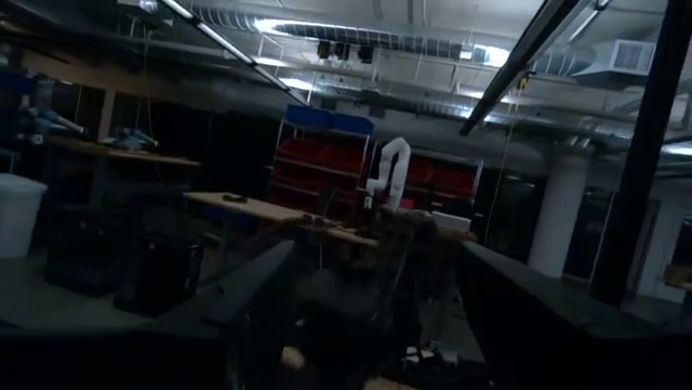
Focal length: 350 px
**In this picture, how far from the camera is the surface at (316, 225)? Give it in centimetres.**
About 305.9 cm

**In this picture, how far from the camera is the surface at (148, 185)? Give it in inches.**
About 136.3 in

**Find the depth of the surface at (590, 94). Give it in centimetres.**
About 394.9 cm

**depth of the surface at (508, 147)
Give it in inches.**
About 177.1 in

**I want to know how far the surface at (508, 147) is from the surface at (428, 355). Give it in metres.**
About 4.240 m

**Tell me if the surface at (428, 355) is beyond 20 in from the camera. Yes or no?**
Yes

